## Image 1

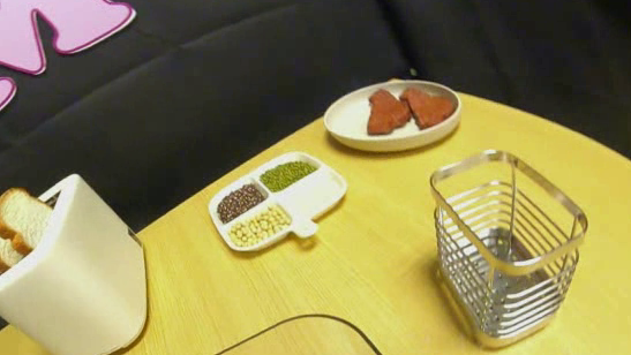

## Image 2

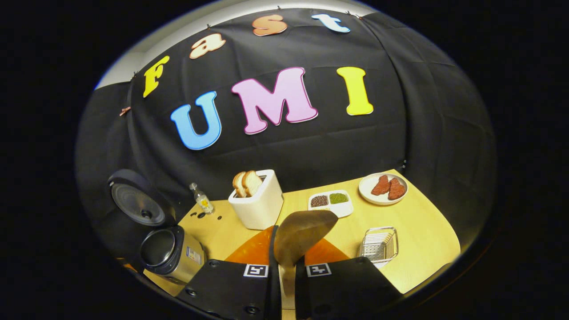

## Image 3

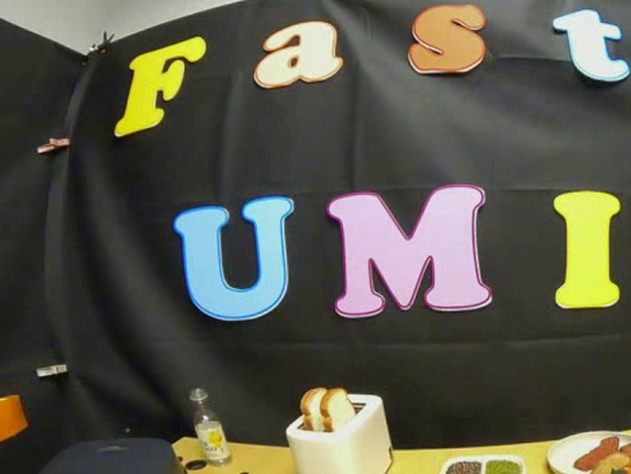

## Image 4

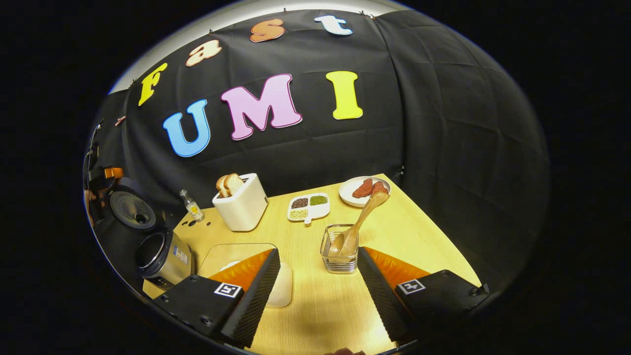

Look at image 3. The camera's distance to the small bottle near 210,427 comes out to 33.1 in.
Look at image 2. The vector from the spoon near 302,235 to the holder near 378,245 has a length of 13.4 in.
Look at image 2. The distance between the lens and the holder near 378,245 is 9.5 in.
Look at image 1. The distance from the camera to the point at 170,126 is 24.2 in.
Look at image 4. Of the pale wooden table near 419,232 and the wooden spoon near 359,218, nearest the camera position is the wooden spoon.
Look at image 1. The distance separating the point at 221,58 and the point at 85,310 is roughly 21.5 in.
